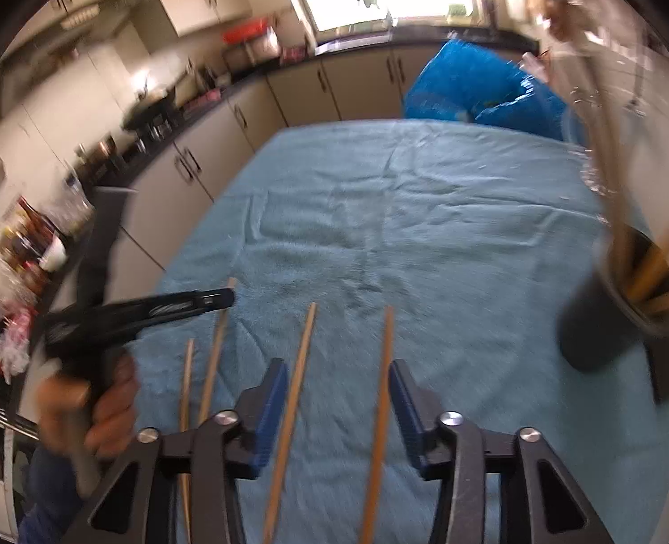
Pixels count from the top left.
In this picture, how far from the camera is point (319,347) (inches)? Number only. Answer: 9.2
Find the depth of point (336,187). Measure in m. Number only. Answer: 0.365
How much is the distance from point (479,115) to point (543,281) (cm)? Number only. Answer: 38.3
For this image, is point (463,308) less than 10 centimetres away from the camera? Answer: No
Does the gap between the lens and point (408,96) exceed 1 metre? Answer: No
